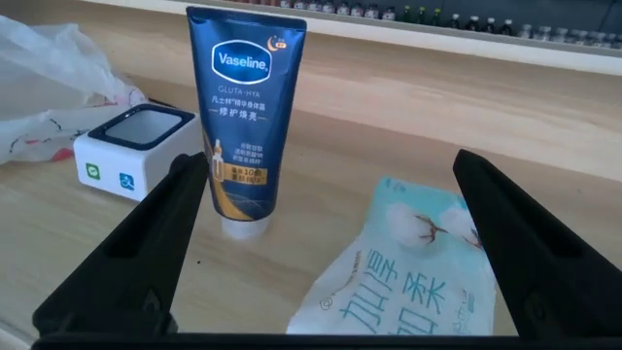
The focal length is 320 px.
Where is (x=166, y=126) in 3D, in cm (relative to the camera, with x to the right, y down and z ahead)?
(-15.0, -5.1, 33.4)

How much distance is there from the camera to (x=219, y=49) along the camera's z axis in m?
0.18

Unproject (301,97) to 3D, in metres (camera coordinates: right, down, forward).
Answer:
(-0.013, -0.135, 0.554)

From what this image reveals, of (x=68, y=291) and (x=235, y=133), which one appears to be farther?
(x=235, y=133)

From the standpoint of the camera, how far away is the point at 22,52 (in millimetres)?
459

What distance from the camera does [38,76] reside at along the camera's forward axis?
19.32 inches

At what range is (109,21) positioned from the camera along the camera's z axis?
66.1cm

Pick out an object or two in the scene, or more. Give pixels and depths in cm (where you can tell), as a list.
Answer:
- blue tube [243, 126]
- white scanner box [136, 147]: 29.9 cm
- crumpled white shopping bag [53, 83]: 50.5 cm

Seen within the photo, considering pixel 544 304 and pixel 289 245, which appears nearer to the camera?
pixel 544 304

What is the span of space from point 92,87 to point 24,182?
25.4 cm

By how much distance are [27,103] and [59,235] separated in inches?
13.68

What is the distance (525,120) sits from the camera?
44.3 centimetres

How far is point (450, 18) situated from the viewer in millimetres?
1687

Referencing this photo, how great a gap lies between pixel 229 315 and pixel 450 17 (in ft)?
6.37

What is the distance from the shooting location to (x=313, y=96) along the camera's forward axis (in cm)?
54.4

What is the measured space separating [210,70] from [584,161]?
515mm

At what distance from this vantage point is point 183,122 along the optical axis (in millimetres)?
344

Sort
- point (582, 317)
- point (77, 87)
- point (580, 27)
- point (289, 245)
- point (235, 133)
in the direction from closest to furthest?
1. point (582, 317)
2. point (235, 133)
3. point (289, 245)
4. point (77, 87)
5. point (580, 27)
